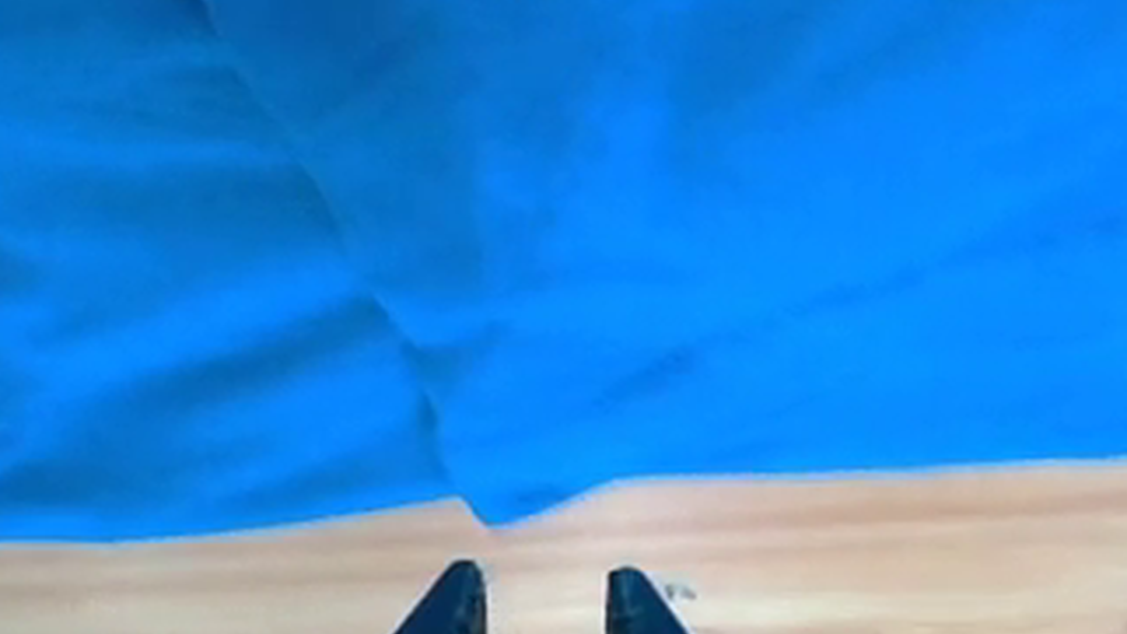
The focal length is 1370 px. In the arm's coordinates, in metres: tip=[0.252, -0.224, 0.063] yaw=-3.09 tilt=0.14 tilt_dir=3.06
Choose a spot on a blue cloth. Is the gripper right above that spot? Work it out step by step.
Blue cloth: pixel (509, 36)
Spot straight below the gripper: (491, 269)
Error right in the picture ≈ 0.004 m
Error up in the picture ≈ 0.036 m
Picture right, in the arm's axes = (cos(yaw), sin(yaw)) = (cos(-3.09), sin(-3.09)) = (-0.999, -0.052)
Picture up, in the arm's axes = (-sin(yaw), cos(yaw)) = (0.052, -0.999)
Move = error right × picture right + error up × picture up = 0.004 × (-0.999, -0.052) + 0.036 × (0.052, -0.999) = (-0.002, -0.036) m
New position = tip + move = (0.252, -0.224) + (-0.002, -0.036) = (0.250, -0.260) m
Distance to move = √((-0.002)² + (-0.036)²) = 0.036 m
Lined up (within 0.02 m)? 0.036 ≥ 0.02, so no
